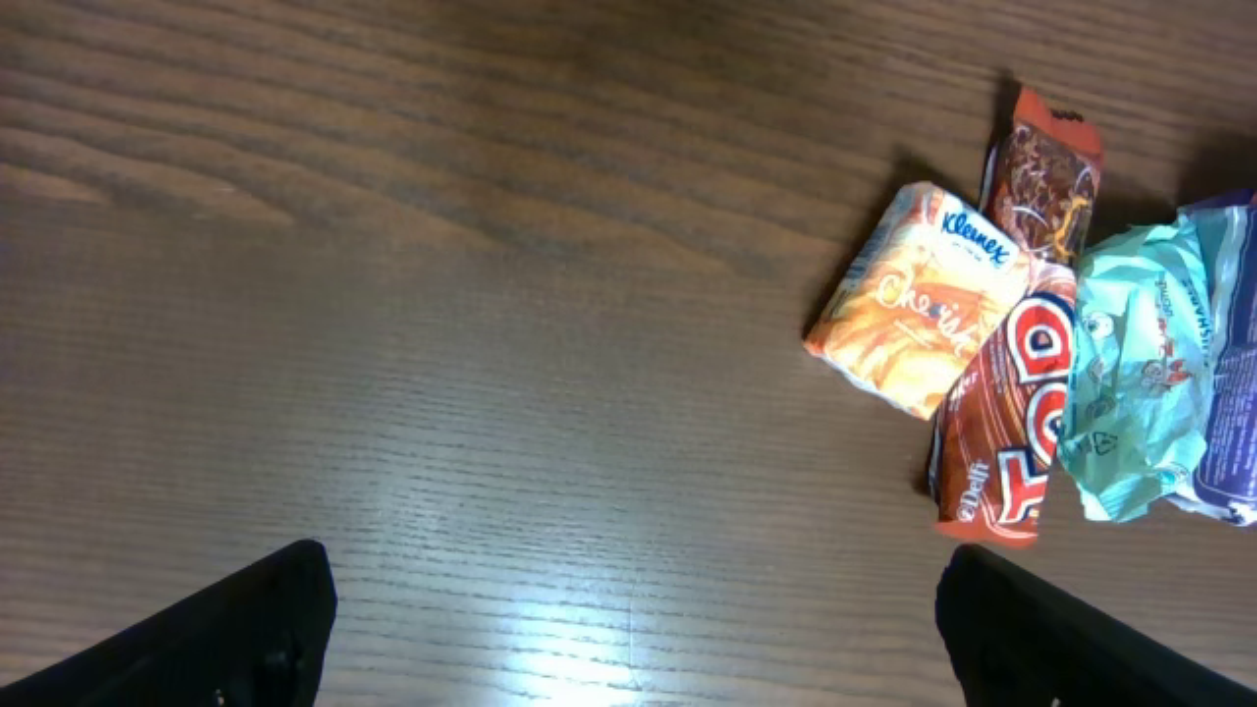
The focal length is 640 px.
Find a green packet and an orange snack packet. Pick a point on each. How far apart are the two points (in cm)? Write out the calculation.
Green packet: pixel (1142, 376), depth ≈ 23.6 cm
Orange snack packet: pixel (935, 277), depth ≈ 22.8 cm
Difference across the image ≈ 8.9 cm
Depth difference = 23.6 - 22.8 = 0.8 cm
Total distance = sqrt(difference across the image^2 + depth difference^2) = sqrt(8.9^2 + 0.8^2) = 8.9 cm
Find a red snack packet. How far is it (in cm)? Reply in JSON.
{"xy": [996, 425], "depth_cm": 24.7}
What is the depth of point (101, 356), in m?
0.22
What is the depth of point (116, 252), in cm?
21.9
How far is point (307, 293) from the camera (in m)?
0.23
